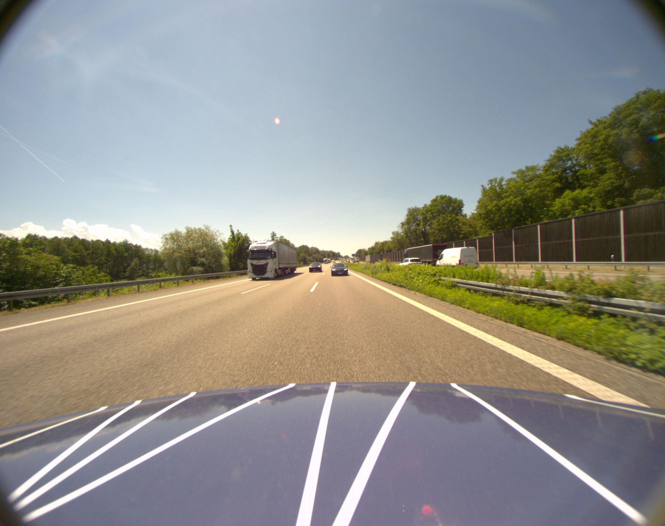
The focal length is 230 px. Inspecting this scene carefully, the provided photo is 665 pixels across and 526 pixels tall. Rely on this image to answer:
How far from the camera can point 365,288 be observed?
1397cm

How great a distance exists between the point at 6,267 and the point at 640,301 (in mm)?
20665

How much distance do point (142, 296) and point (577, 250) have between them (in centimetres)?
3793

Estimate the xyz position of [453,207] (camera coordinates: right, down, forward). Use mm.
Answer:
(40937, -19720, 79827)

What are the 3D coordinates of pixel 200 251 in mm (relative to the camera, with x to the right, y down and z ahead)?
(-16230, -1705, 28364)

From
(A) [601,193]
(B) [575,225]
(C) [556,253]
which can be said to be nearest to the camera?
(B) [575,225]

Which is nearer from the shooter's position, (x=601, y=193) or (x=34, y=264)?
(x=34, y=264)

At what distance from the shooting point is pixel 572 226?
968 inches

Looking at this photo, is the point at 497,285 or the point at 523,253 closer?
the point at 497,285

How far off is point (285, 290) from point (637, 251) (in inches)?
1134

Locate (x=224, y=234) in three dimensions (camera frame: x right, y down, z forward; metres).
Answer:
(-14.83, -4.14, 31.54)

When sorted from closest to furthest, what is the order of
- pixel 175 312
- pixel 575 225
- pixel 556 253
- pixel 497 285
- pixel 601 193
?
pixel 497 285
pixel 175 312
pixel 575 225
pixel 556 253
pixel 601 193

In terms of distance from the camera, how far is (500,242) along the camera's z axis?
1386 inches

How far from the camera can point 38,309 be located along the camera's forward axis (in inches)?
437

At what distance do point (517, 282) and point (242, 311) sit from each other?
8.91 metres

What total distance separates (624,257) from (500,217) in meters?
18.7

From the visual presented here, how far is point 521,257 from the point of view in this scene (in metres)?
31.4

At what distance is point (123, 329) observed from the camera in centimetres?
640

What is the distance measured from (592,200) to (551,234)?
5.23m

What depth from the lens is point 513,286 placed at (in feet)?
22.1

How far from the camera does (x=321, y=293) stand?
12.5 meters

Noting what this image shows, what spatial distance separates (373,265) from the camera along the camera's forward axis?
2809cm
